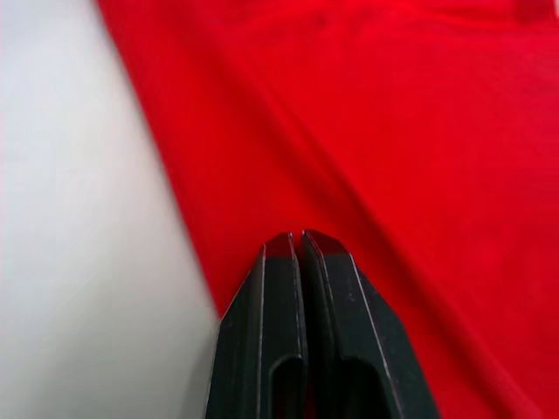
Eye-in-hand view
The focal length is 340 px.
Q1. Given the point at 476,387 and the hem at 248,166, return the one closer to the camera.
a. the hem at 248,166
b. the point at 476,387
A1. b.

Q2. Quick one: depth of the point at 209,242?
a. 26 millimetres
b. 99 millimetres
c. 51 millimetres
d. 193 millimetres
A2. b.

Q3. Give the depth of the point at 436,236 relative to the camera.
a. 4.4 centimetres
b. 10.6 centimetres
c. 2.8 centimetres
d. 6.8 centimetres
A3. b.

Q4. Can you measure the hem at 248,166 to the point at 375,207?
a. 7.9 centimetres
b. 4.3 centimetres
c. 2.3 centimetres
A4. b.

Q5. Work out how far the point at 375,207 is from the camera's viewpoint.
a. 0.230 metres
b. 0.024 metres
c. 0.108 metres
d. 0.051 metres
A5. c.

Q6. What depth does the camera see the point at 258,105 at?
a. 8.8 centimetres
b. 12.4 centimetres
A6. b.

